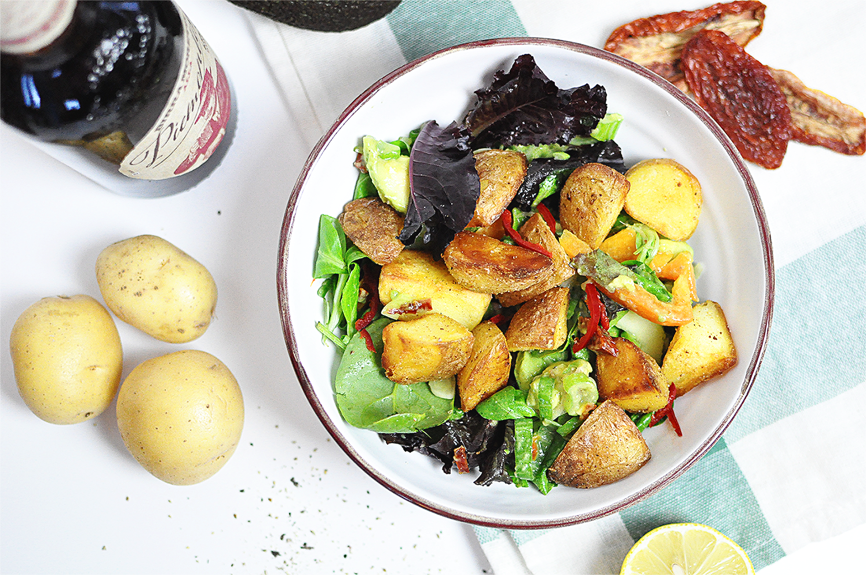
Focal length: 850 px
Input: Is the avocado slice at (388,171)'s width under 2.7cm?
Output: yes
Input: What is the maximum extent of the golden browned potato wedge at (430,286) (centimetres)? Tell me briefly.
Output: I'd put the golden browned potato wedge at (430,286) at 4.6cm.
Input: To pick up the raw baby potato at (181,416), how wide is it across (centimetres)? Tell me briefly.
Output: It measures about 5.6cm.
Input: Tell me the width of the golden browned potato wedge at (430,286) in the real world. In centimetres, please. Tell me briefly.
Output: 2.6cm
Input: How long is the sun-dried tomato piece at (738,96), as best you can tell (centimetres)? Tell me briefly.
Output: close to 7.2cm
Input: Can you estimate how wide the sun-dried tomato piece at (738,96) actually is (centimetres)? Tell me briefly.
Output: Approximately 3.5cm.
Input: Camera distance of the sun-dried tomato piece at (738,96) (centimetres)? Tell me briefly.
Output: Around 40.3cm.
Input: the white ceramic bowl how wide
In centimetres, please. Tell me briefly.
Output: Somewhere near 20.5cm.
